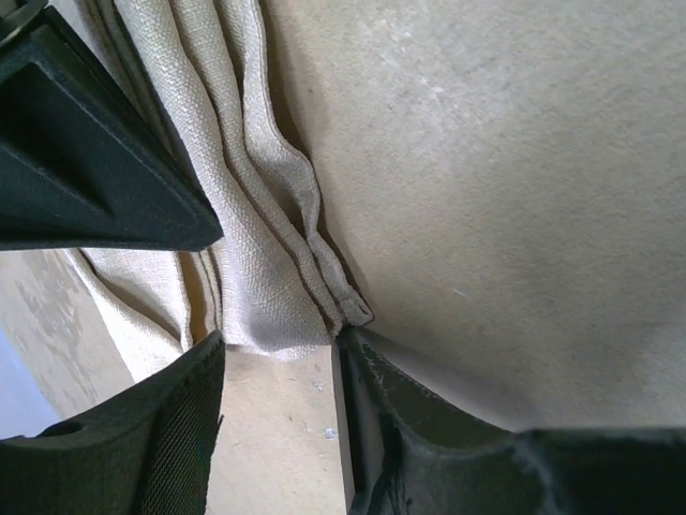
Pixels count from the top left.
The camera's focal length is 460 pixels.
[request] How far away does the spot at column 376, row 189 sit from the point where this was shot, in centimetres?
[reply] 12.3 centimetres
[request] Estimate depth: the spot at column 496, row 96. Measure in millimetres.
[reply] 97 millimetres
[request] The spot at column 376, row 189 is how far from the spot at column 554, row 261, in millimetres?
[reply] 46 millimetres
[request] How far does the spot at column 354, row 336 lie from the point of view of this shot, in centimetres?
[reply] 13.8 centimetres
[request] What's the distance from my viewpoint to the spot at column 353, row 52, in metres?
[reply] 0.111 metres
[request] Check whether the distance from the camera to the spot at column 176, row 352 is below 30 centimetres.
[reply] Yes
